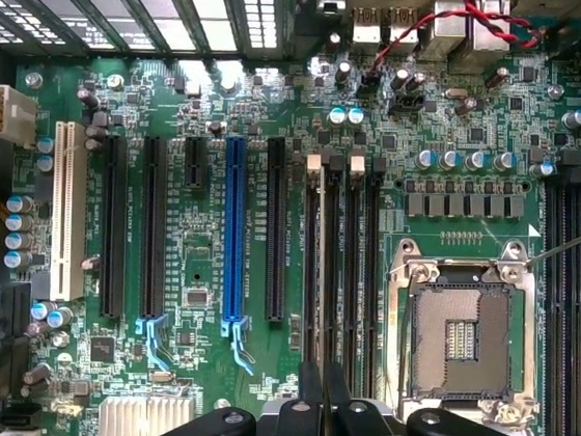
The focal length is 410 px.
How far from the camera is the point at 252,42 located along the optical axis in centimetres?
19.5

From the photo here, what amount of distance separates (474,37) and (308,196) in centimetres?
10.6

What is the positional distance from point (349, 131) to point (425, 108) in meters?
0.042

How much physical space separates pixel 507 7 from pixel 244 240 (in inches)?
6.47

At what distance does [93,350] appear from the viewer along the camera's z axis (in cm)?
20.5

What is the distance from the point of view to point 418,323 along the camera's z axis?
20.8 centimetres

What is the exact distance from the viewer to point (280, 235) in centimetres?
20.6

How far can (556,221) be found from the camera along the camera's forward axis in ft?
0.690

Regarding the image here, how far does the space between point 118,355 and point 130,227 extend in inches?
2.58

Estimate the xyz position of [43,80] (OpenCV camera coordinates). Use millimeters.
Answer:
(-129, -72, 211)

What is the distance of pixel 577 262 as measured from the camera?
209mm

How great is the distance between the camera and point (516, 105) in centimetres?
21.4

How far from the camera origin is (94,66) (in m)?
0.212

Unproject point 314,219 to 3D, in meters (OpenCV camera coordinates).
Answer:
(0.012, 0.001, 0.210)

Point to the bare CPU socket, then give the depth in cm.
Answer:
(465,333), 20.9 cm
